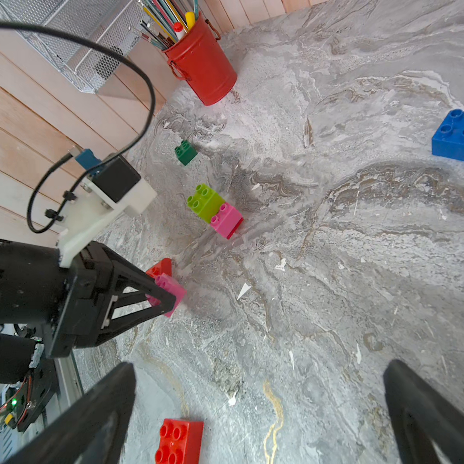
the blue brick near (463, 132) position wrt fingertips	right 164 mm, up 59 mm and forward 162 mm
the lime green brick near (205, 202) sideways correction	left 66 mm
distance, fingertips to the pink brick near (228, 218)	216 mm
remaining stroke from the gripper tips to the lime green brick near (205, 202)	213 mm
